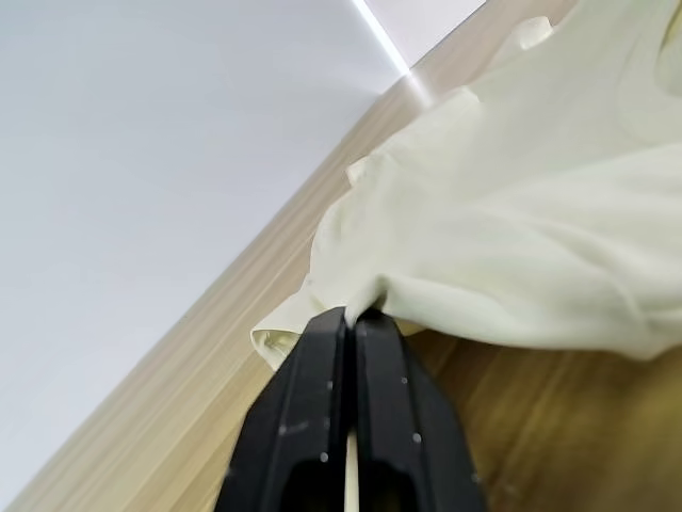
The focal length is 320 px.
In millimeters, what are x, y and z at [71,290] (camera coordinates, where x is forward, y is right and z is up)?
(503, -428, -23)

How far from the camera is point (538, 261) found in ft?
0.361

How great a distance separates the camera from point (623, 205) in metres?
0.115

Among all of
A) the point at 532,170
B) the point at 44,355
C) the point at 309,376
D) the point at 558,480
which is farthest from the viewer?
the point at 44,355

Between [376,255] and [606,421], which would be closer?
[606,421]

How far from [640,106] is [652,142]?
31mm

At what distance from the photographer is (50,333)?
1.615 ft

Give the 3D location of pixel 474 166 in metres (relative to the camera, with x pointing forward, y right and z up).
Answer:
(0.198, 0.079, 0.067)

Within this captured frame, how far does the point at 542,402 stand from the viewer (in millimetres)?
113

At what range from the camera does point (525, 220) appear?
128 millimetres

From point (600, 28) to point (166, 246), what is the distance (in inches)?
24.18

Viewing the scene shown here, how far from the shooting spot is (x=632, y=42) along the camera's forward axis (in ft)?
0.594

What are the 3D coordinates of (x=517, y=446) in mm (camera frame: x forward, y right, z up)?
(111, 59, -58)

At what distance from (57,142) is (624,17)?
679 millimetres

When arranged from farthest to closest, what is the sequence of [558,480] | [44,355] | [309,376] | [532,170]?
[44,355], [532,170], [558,480], [309,376]

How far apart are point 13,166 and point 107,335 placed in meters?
0.280

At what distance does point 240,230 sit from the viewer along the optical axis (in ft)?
2.074

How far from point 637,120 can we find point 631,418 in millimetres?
130

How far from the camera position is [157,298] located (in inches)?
22.28

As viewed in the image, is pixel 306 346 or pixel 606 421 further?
pixel 606 421

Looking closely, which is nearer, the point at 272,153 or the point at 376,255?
the point at 376,255

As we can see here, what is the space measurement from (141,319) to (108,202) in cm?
19.9

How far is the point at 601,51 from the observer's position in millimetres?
195
